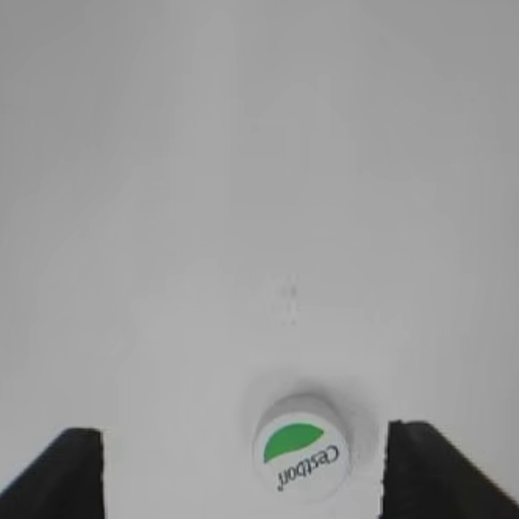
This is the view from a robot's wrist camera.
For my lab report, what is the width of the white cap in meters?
0.030
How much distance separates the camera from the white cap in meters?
0.241
